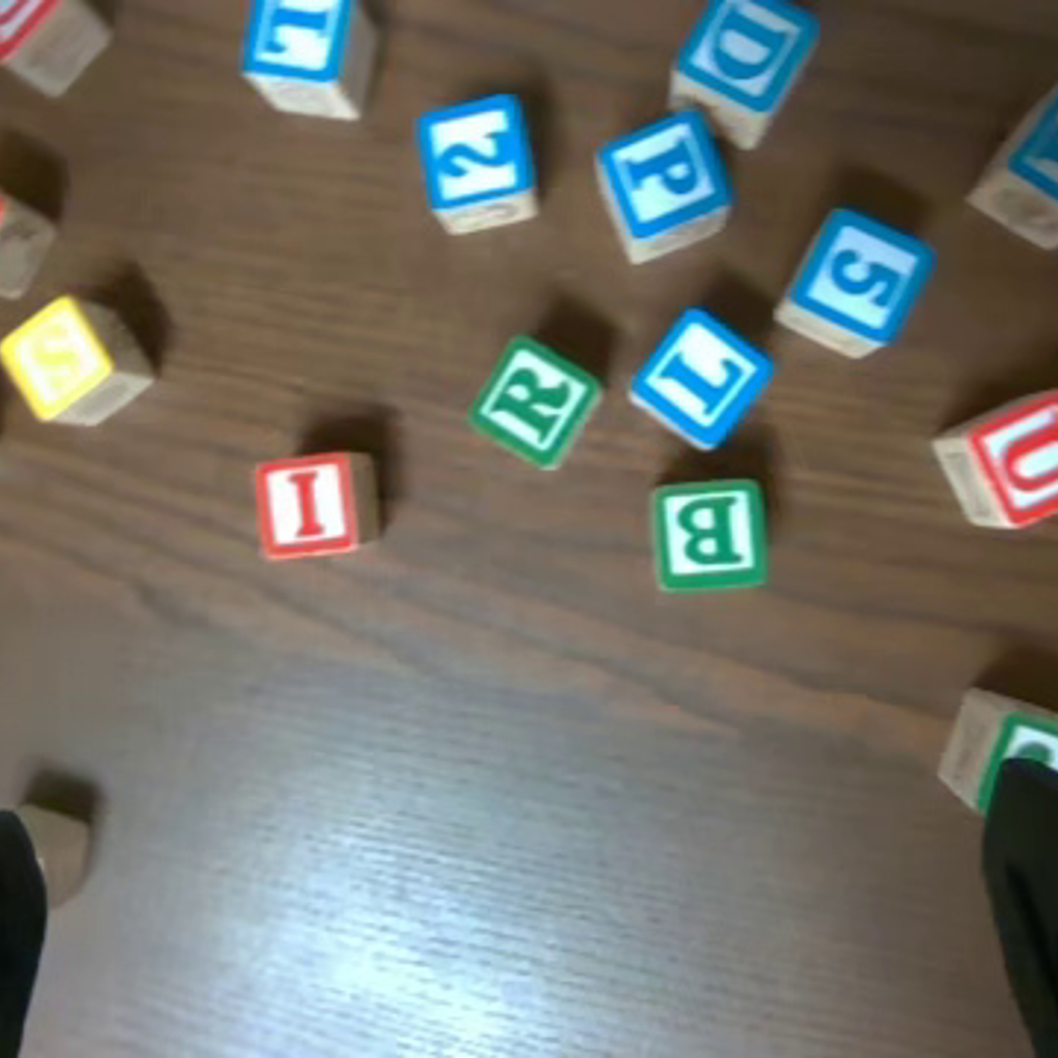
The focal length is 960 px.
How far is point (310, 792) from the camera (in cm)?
32.7
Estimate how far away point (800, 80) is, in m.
0.29
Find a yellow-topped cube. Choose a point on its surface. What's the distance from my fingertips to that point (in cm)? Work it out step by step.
Where the fingertips would meet: at (479, 874), depth: about 9.5 cm
Yellow-topped cube: at (74, 362), depth: about 30.1 cm
Forward = object depth - fingertip depth = 30.1 - 9.5 = 20.6 cm
Right of the fingertips: about -12.9 cm
Down from the fingertips: about -8.6 cm
Distance = sqrt(forward^2 + right^2 + down^2) = sqrt(20.6^2 + (-12.9)^2 + (-8.6)^2) = 25.8 cm
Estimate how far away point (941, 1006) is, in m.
0.30
